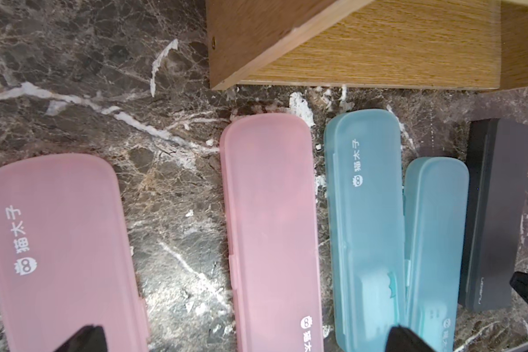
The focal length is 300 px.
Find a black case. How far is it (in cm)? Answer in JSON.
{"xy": [501, 138], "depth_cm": 31.8}
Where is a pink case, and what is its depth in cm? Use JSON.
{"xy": [48, 201], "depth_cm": 17.6}
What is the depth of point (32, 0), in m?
0.18
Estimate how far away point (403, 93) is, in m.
0.30
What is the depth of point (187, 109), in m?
0.22
